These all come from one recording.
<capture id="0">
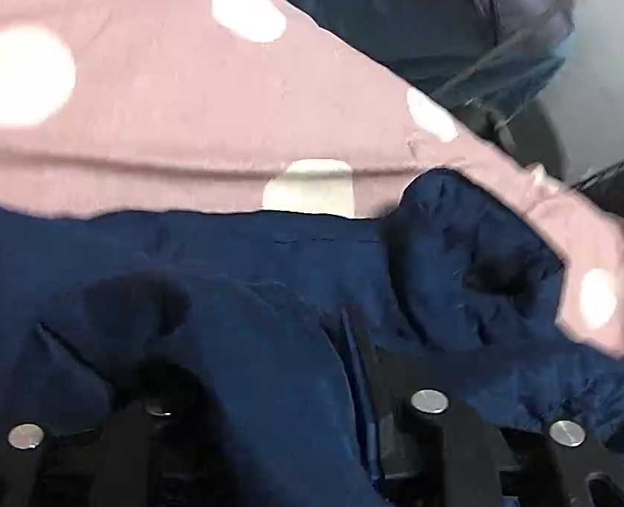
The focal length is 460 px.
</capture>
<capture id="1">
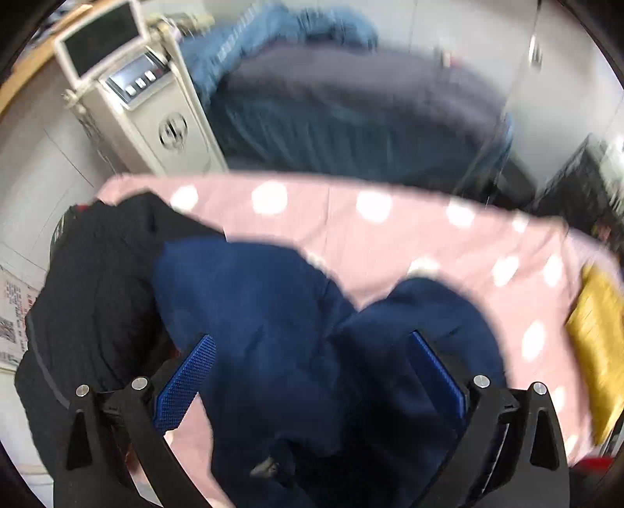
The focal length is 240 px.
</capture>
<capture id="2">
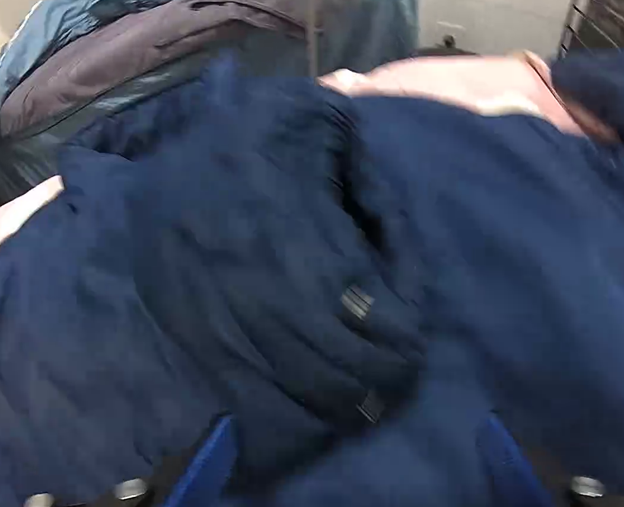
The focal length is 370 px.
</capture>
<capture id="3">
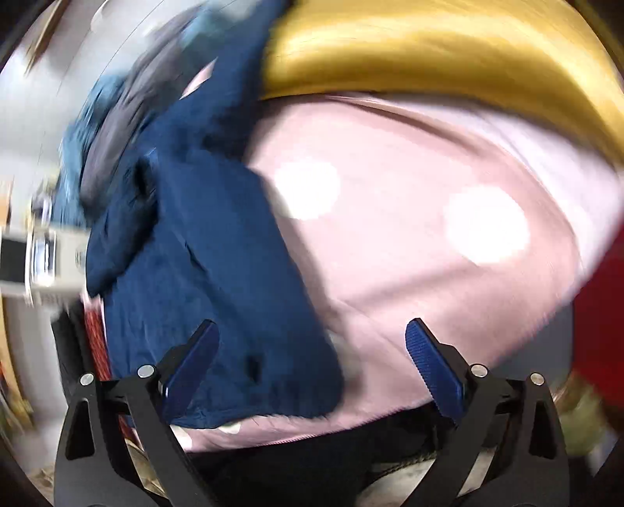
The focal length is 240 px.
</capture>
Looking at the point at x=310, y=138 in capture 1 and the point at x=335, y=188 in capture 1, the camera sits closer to the point at x=335, y=188 in capture 1.
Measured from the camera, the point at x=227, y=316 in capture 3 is 0.249m away.
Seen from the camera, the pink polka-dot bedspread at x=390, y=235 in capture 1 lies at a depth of 0.415m.
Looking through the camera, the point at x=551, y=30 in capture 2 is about 0.799m away.
